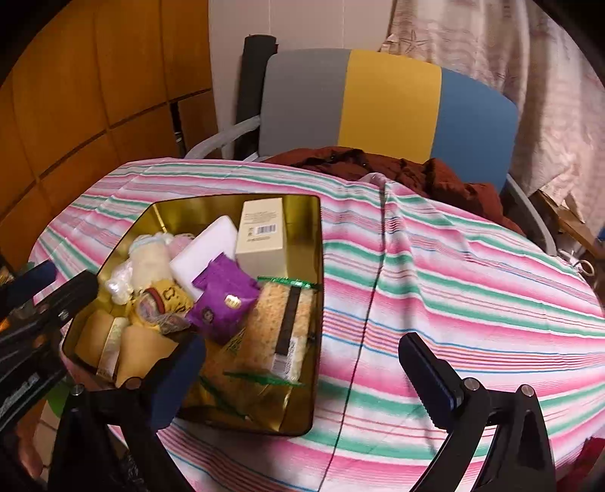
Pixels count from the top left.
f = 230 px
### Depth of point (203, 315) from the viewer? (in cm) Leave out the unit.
19.4

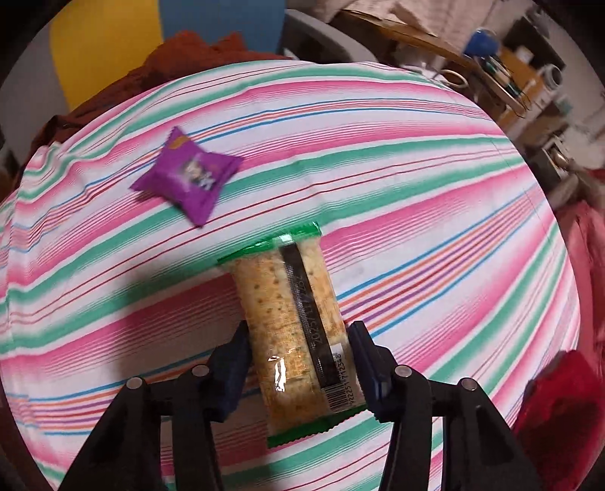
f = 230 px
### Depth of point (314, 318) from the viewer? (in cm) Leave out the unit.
10.8

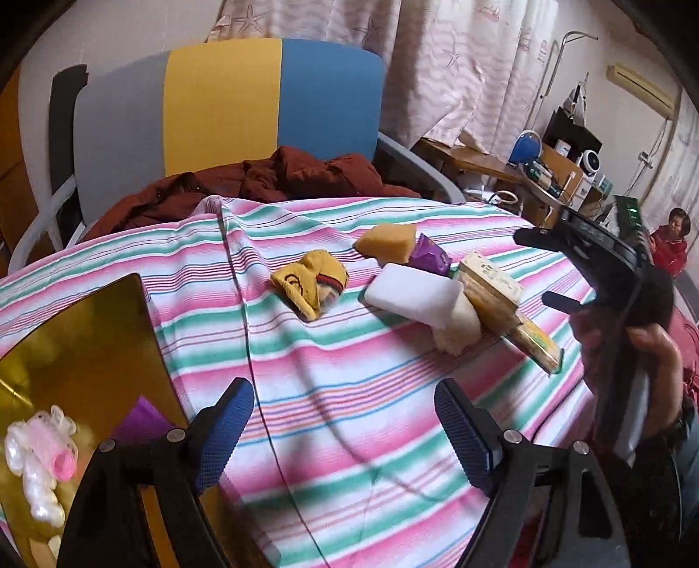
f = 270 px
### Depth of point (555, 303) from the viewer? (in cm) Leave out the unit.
23.8

